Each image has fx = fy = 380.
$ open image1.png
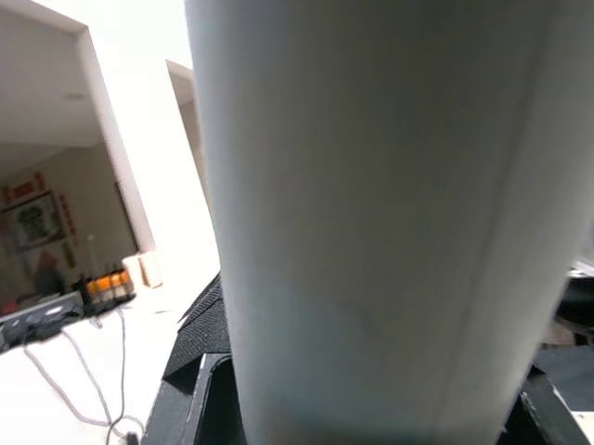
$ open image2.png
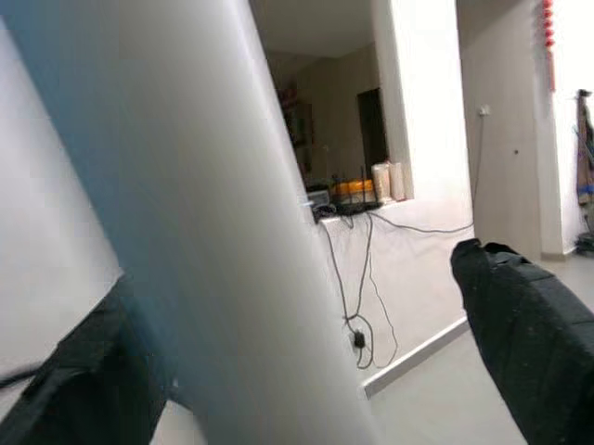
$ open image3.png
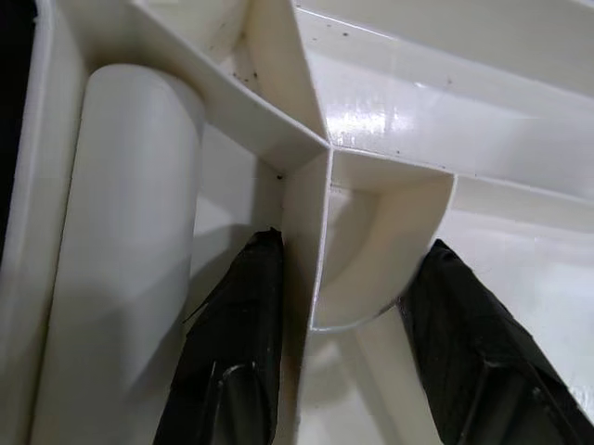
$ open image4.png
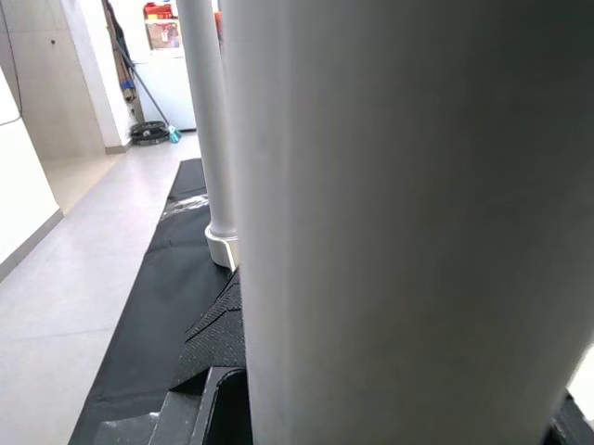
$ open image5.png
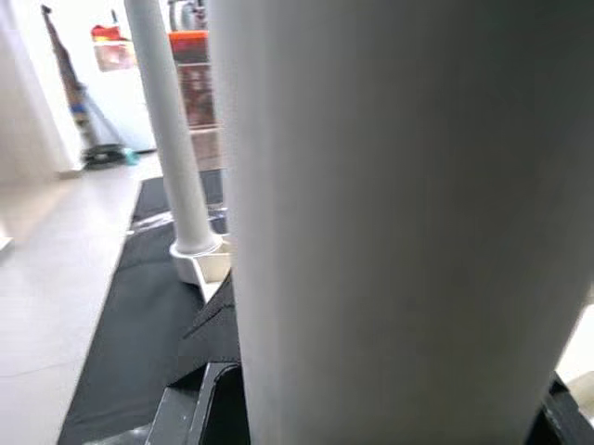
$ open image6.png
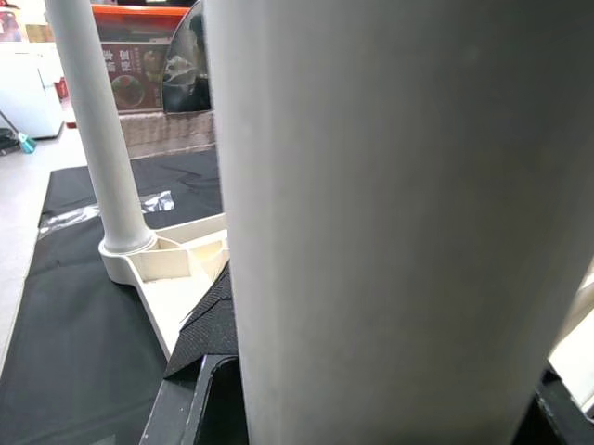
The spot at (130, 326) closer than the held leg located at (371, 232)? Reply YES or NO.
NO.
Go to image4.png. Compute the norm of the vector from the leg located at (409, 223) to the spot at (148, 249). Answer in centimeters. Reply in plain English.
About 44.1 cm, straight-line.
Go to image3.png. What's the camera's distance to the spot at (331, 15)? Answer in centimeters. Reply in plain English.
It's about 11.5 cm away.
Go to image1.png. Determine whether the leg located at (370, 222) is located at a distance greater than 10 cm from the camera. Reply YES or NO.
NO.
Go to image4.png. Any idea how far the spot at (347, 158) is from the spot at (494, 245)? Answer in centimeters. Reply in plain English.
I'd say 2.2 cm.
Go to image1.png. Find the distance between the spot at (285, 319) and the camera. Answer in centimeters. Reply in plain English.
Estimated at 5.7 cm.
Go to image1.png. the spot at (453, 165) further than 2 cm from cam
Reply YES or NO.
YES.
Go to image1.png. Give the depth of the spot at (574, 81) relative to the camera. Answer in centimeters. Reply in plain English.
Somewhere near 4.2 cm.
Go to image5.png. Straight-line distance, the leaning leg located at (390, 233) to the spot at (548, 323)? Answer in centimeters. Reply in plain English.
Approximately 2.7 cm.
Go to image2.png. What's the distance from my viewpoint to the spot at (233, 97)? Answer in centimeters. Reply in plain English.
It's roughly 5.7 cm from the lens.
